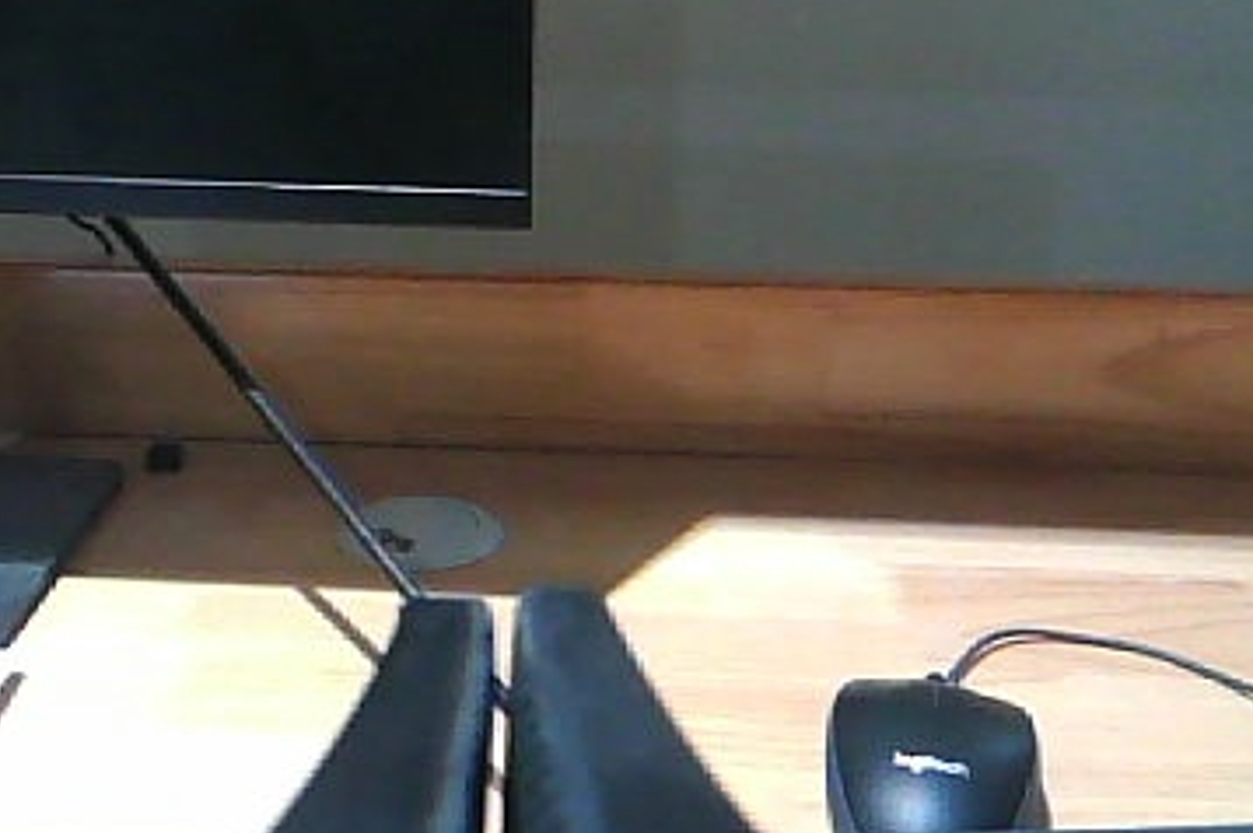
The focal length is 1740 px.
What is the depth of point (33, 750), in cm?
55.0
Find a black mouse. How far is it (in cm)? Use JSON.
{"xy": [936, 754], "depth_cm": 48.8}
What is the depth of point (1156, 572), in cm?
65.6
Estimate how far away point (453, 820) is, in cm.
8.7
